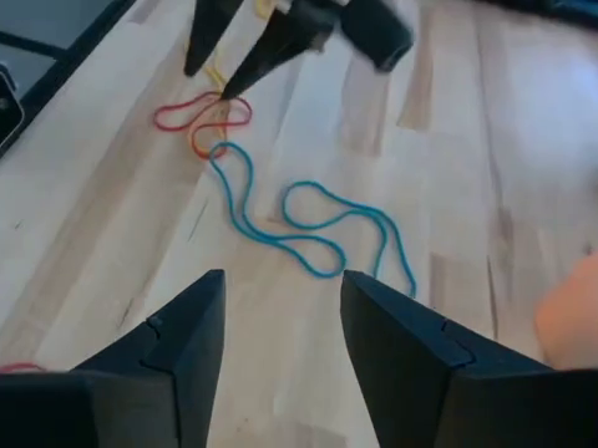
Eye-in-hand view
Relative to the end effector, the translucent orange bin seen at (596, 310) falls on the right.
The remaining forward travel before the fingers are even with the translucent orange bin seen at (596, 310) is 95 mm.
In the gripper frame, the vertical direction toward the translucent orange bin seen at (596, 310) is down.
